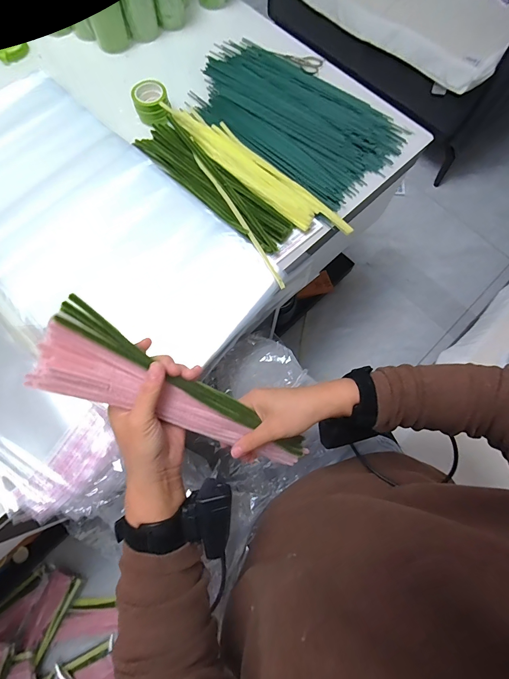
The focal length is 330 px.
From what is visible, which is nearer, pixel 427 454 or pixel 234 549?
pixel 234 549

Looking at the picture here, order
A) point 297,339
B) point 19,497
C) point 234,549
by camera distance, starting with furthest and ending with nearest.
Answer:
point 297,339 → point 234,549 → point 19,497

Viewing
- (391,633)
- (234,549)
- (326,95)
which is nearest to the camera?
(391,633)

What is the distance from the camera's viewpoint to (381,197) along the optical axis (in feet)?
3.95

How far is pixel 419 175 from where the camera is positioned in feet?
4.21

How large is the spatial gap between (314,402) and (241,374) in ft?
0.66

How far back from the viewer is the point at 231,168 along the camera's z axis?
0.55m

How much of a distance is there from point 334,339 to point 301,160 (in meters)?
0.60

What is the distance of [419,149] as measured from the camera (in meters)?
0.61

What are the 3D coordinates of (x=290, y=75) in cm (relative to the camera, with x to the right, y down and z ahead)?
(7.0, -51.9, 65.7)

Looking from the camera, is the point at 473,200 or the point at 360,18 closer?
the point at 360,18

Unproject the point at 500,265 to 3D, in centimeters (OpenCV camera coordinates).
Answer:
(87.2, -26.2, 118.9)

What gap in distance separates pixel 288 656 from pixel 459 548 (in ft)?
0.46

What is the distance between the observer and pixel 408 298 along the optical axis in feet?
3.71

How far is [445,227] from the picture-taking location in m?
1.24

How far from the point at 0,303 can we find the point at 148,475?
0.38 meters

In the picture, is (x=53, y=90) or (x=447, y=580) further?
(x=53, y=90)

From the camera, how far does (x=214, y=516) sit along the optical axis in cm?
31.3

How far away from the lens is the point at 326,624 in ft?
0.77

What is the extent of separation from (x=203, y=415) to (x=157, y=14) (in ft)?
2.65

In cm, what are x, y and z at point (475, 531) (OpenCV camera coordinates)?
(16.5, 14.3, 25.0)

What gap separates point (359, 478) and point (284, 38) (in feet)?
2.84

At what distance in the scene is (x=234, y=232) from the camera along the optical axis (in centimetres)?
52.3
